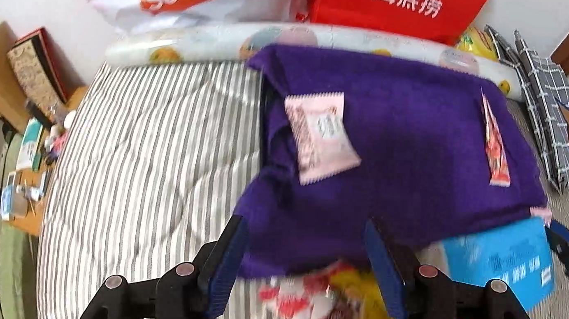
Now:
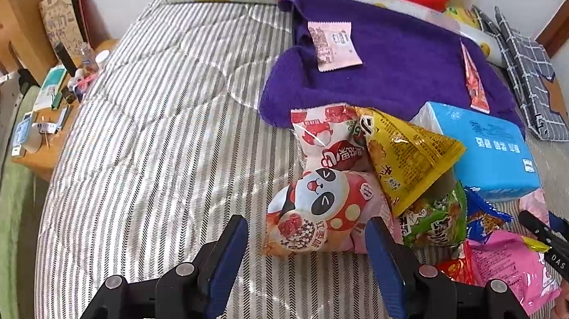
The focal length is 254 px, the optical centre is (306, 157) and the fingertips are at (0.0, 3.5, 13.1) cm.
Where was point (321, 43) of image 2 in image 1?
[303, 137]
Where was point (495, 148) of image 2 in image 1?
[514, 279]
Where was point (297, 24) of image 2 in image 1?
[270, 102]
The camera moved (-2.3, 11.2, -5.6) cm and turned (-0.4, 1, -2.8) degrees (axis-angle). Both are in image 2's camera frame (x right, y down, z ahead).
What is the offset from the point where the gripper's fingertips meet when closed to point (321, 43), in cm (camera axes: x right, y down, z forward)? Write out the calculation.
Match in image 1: (303, 137)
Lens distortion: too large to triangulate
Depth ≈ 27.2 cm
Right of the camera ≈ 1.7 cm
Down from the camera ≈ -13.2 cm
From the fingertips = (right, down, depth) − fingertips = (1.7, -13.2, 27.2) − (0.0, 3.5, 13.1) = (1.7, -16.7, 14.1) cm
Between the fingers? no
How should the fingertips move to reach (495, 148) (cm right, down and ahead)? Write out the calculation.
Match in image 1: (514, 279)
Lens distortion: too large to triangulate
Depth ≈ 19.0 cm
Right of the camera ≈ 17.8 cm
Down from the camera ≈ -0.8 cm
From the fingertips = (right, down, depth) − fingertips = (17.8, -0.8, 19.0) − (0.0, 3.5, 13.1) = (17.8, -4.3, 5.9) cm
Between the fingers? no
